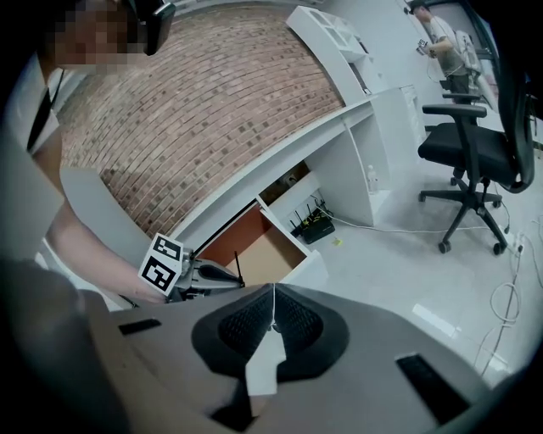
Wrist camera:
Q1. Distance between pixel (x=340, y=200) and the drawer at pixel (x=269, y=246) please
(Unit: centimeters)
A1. 71.5 centimeters

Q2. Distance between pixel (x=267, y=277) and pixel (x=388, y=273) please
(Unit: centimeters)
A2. 65.0 centimeters

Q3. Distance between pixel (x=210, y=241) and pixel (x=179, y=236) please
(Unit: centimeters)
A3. 10.4 centimeters

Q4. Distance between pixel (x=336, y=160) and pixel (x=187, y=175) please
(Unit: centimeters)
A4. 95.8 centimeters

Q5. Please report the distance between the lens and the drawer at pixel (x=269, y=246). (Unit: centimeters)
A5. 46.9 centimeters

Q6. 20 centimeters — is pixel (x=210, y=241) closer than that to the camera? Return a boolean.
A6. False

